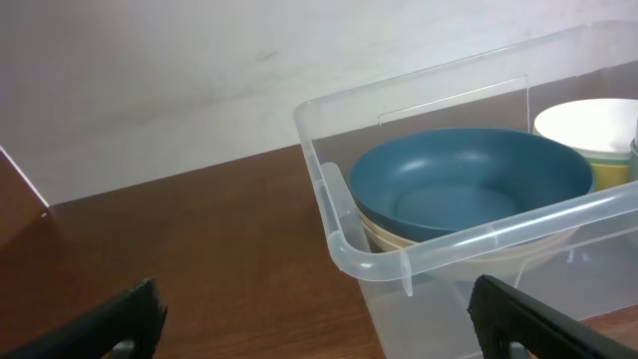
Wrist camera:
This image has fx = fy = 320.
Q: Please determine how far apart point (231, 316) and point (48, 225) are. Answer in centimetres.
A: 48.8 centimeters.
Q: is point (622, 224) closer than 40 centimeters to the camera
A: Yes.
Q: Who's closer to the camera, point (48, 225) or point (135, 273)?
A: Point (135, 273).
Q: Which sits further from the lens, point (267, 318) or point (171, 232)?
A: Point (171, 232).
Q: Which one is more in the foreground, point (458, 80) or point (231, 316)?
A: Point (231, 316).
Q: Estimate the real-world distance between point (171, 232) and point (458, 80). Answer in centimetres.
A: 43.1 centimeters.
